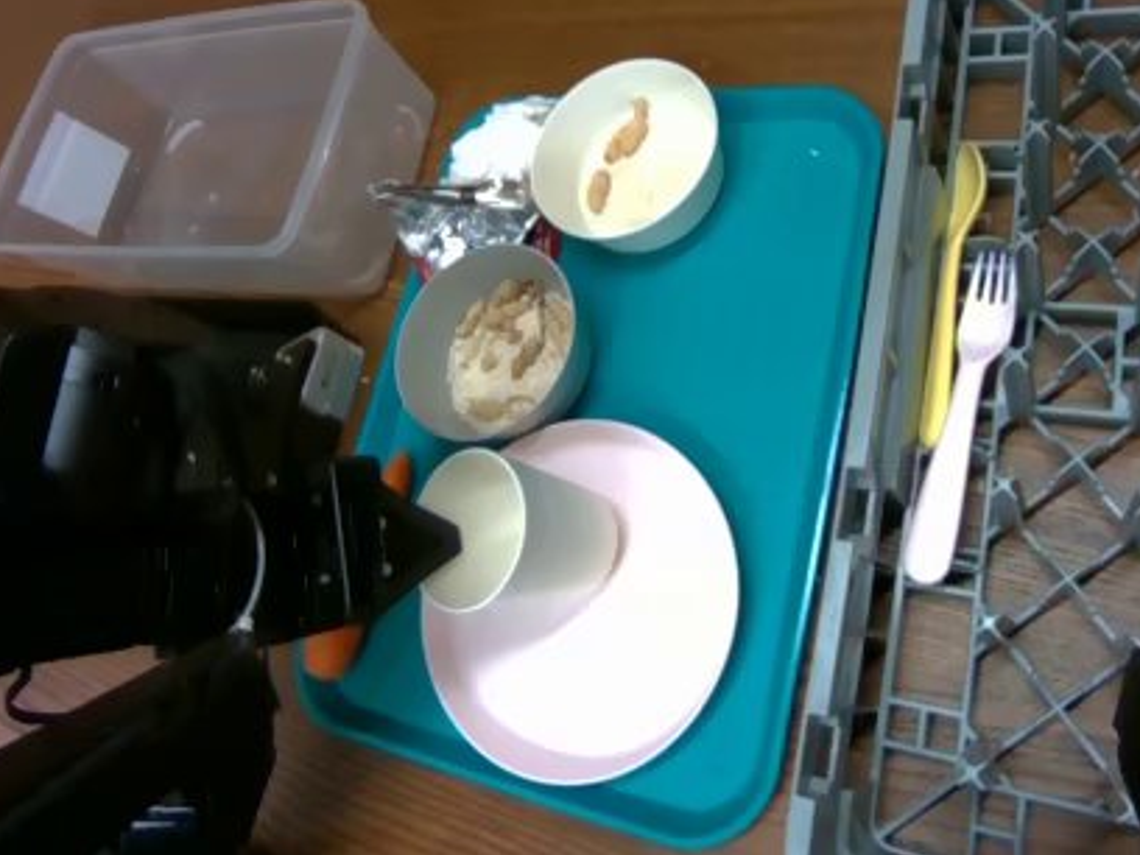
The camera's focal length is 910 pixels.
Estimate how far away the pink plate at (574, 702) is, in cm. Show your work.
Real span ~ 18.3 cm
Opposite edges: (505, 766), (672, 449)
Span in pixels = sqrt((672 - 505)**2 + (766 - 449)**2) = 358 px
Distance from the camera = focal length * real span / span in pixels = 910 * 18.3 / 358 = 46.5 cm
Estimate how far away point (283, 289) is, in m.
0.640
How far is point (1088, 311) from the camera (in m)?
0.429
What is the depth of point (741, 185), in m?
0.542
